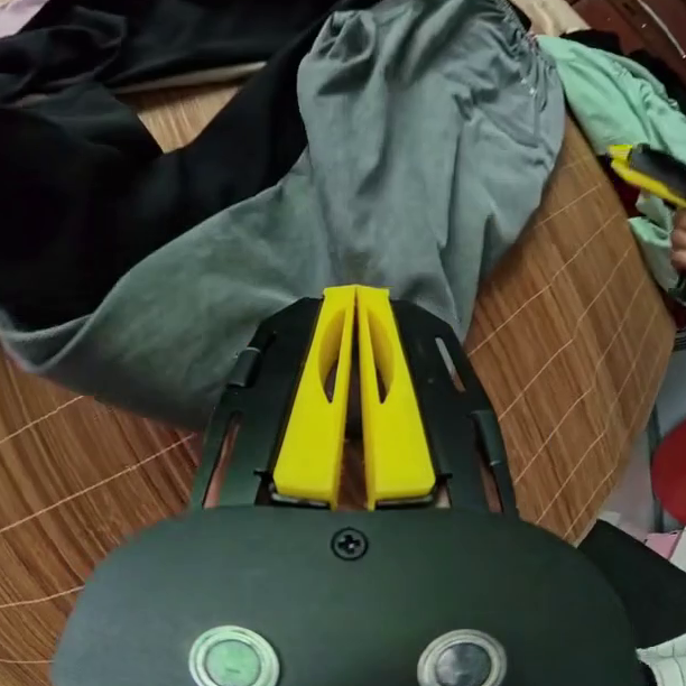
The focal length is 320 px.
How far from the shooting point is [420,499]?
0.066 m

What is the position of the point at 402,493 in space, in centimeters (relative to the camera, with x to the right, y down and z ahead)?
(1.3, 3.4, 6.6)

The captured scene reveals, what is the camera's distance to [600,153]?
473mm

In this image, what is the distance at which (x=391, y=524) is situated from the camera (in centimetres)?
5.4

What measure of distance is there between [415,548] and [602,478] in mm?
531

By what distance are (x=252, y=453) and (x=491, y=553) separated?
2.15 inches

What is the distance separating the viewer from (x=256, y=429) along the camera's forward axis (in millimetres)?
76

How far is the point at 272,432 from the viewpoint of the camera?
7.5 centimetres

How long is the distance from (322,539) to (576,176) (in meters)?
0.651

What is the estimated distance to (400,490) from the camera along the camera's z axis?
0.066 m

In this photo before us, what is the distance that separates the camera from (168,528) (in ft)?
0.168

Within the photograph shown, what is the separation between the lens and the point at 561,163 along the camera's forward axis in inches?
16.00

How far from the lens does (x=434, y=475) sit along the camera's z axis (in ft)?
0.223

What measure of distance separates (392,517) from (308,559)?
17 millimetres

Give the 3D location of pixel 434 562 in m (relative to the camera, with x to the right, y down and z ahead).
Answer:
(0.016, 0.040, 0.048)

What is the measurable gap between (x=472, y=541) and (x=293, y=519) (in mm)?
33

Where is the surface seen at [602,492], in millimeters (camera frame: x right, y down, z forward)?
(398, 250, 367)
